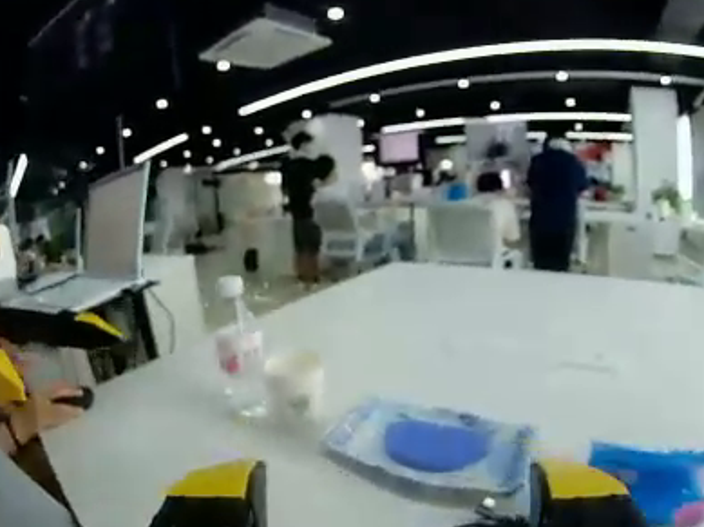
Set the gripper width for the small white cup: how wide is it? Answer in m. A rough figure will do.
Roughly 0.06 m
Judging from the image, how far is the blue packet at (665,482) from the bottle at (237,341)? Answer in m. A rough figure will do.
Roughly 0.47 m
